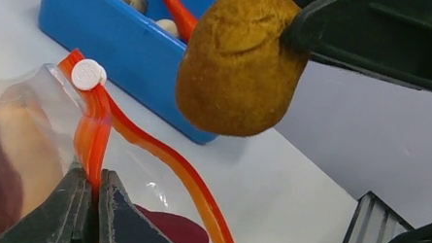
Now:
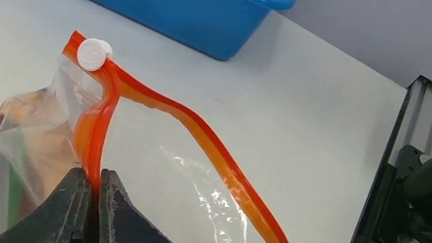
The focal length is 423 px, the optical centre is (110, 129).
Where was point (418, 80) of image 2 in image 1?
[368, 195]
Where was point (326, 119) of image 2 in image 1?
[287, 216]
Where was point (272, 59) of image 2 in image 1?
[243, 151]
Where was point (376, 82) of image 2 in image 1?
[332, 189]
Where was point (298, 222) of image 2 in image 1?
out of view
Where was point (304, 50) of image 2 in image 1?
[272, 147]
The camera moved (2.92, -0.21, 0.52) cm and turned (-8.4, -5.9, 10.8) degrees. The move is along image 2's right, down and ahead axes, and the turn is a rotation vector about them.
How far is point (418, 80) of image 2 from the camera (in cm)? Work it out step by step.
Same point in image 1: (368, 195)
Lens distortion: too large to triangulate
Estimated depth ≈ 70.1 cm
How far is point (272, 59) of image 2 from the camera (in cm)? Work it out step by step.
Same point in image 1: (243, 151)
Lens distortion: small
Corrected for the turn = (243, 151) rotated by (8.4, 5.9, -10.8) degrees = (290, 58)
Disparity in x = 290 - 272 = 18 px
Pixels from centre = 290 - 110 = 180 px
Depth = (focal length × move right - pixels from centre × move ahead) / disparity = (423 × 2.92 - 180 × 0.52) / 18 = (1235.16 - 93.6) / 18 = 1141.56 / 18 = 63.4 cm
